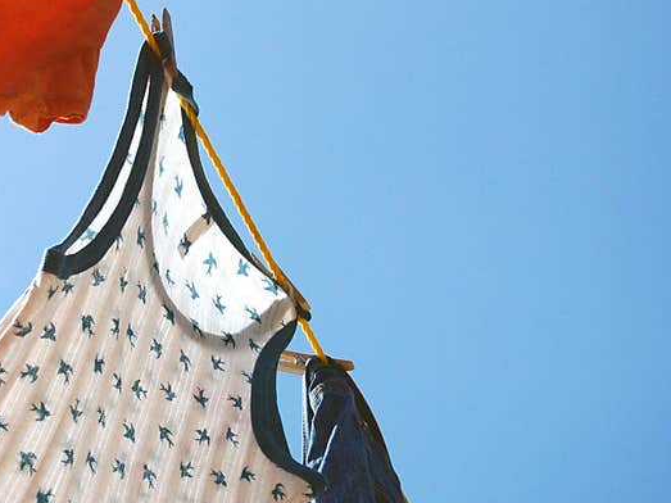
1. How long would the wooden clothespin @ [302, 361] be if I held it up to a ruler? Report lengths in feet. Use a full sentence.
Taking its longest dimension, the wooden clothespin @ [302, 361] measures about 0.3ft.
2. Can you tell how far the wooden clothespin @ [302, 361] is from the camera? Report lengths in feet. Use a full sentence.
The range from the camera to the wooden clothespin @ [302, 361] is 6.1ft.
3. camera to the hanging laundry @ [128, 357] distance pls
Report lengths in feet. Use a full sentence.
The distance from the camera to the hanging laundry @ [128, 357] comes out to 4.9ft.
